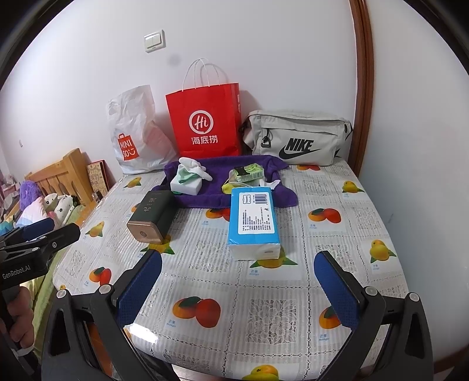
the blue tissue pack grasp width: 87 millimeters.
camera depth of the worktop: 242 millimeters.
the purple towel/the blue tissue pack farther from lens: The purple towel.
